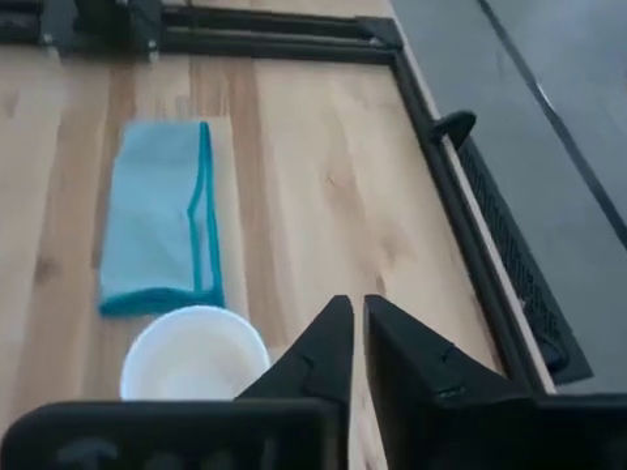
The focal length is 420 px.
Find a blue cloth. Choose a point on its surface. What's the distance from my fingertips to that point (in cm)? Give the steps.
Where the fingertips would meet: at (355, 309), depth ≈ 10.9 cm
Blue cloth: at (161, 259), depth ≈ 36.1 cm
Forward = object depth - fingertip depth = 36.1 - 10.9 = 25.2 cm
Right of the fingertips ≈ -14.2 cm
Down from the fingertips ≈ 0.0 cm
Distance = √(forward² + right² + down²) = √(25.2² + (-14.2)² + 0.0²) = 28.9 cm
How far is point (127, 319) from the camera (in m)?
0.349
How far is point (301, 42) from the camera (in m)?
0.560
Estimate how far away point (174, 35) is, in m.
0.520
